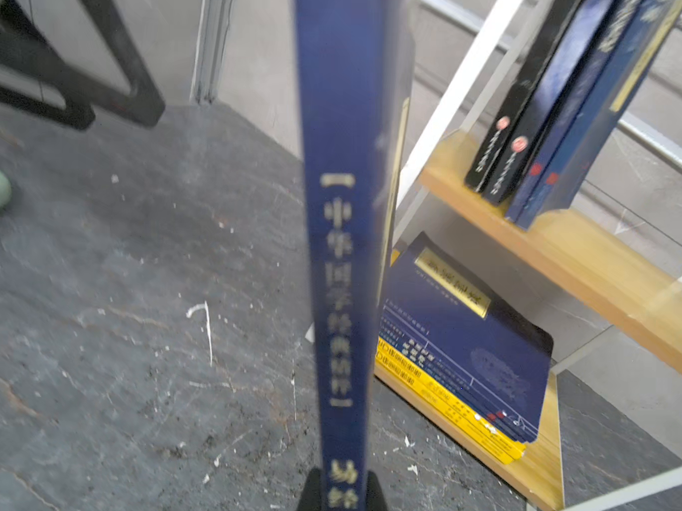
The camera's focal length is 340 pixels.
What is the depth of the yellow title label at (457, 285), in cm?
35.6
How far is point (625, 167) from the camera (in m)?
0.449
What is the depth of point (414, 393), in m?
0.331
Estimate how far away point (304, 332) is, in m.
0.373
